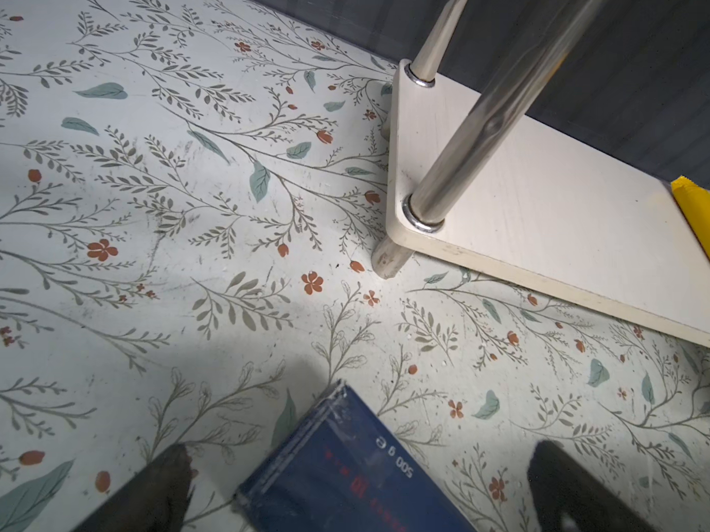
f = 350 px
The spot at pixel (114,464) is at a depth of 16.4 centimetres.
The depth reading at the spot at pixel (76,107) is 25.0 centimetres.
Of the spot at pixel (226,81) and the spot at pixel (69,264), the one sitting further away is the spot at pixel (226,81).
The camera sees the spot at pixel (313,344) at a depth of 22.6 centimetres.
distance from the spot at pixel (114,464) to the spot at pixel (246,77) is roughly 30.4 centimetres
